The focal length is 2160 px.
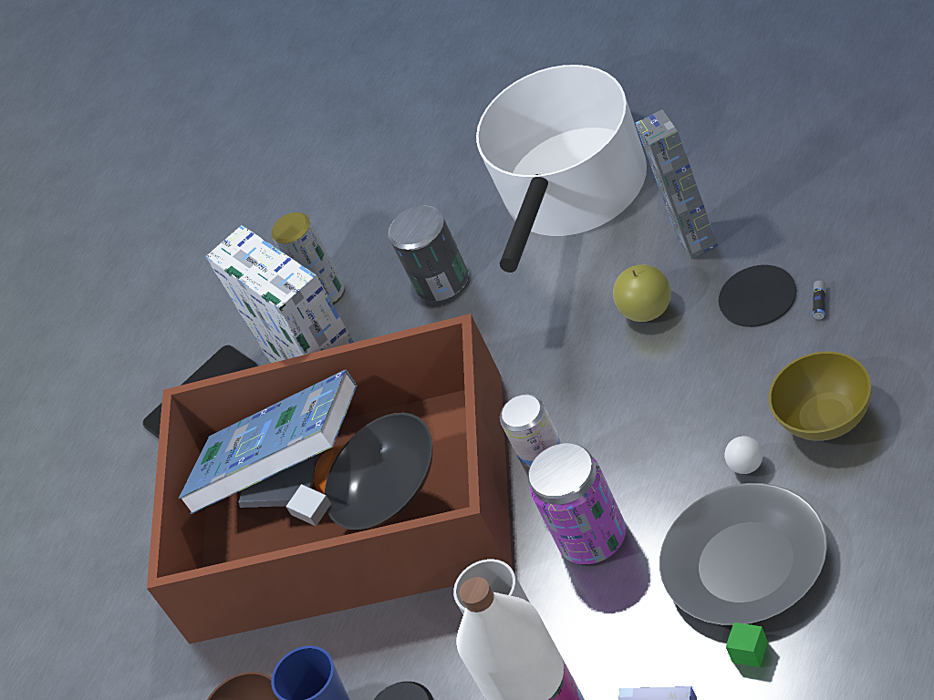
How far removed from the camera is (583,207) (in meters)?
2.744

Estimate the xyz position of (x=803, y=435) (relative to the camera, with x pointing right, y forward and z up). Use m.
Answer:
(0.375, 2.406, -0.095)

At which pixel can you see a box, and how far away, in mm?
(677,183), 2594 mm

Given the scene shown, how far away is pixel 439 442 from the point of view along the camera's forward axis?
2621 mm

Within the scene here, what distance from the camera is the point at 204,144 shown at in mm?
3139

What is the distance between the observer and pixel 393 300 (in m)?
2.808

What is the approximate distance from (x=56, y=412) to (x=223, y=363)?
0.805 ft

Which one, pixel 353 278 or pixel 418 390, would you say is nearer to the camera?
pixel 418 390

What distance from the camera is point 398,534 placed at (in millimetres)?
2401

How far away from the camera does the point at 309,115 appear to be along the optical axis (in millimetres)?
3105

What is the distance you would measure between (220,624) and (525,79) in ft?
2.719

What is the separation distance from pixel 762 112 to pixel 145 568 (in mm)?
985

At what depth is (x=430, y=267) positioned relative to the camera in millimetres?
2728

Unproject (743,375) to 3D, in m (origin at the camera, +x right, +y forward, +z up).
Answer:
(0.326, 2.539, -0.031)

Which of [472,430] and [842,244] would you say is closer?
[472,430]

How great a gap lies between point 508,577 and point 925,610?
1.493ft

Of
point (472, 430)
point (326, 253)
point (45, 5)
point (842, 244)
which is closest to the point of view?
point (472, 430)

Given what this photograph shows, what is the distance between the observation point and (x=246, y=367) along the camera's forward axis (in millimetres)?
2802

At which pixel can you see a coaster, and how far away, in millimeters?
(757, 295), 2607 millimeters
